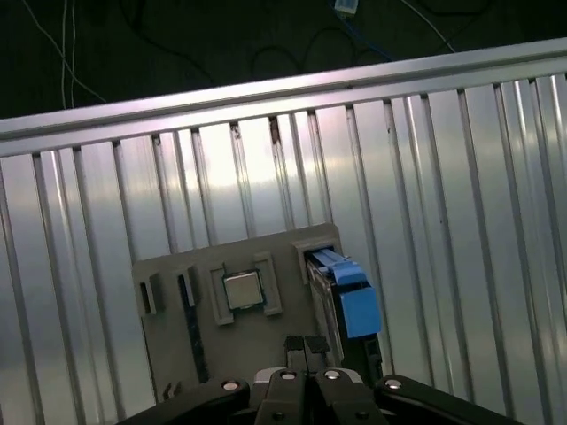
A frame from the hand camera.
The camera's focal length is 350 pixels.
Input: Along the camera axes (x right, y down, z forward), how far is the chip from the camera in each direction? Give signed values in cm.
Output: [-3.8, 6.9, 33.6]
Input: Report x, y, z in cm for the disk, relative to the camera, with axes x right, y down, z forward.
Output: [3.6, 4.6, 20.0]
